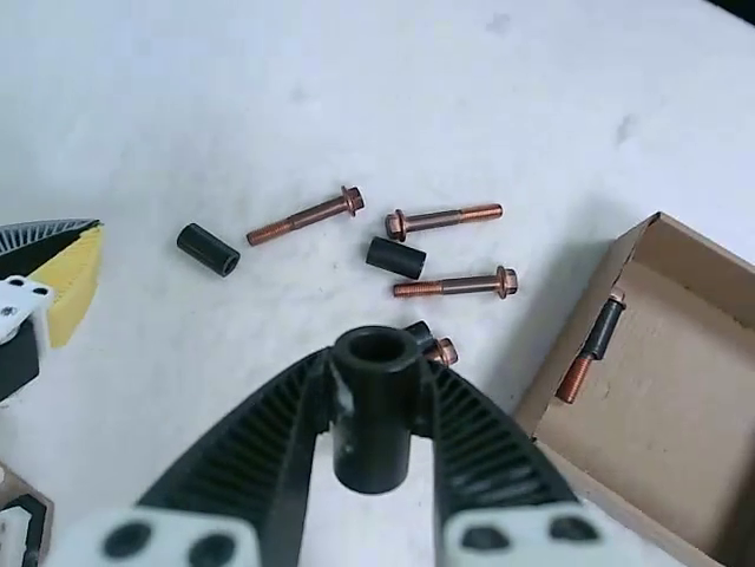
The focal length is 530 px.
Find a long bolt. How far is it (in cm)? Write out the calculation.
Pixel: (349, 201)
Endpoints: (256, 245), (360, 195)
Apparent size = sqrt((360 - 256)^2 + (245 - 195)^2) = 115 px
Actual size: about 6.9 cm
Distance = focal length * actual size / apparent size = 530 * 6.9 / 115 = 31.8 cm
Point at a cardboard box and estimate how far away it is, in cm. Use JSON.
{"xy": [654, 442], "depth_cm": 30.9}
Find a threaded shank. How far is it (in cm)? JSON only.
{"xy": [418, 288], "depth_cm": 31.3}
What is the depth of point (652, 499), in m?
0.30
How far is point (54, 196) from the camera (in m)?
0.32
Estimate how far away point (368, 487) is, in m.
0.13
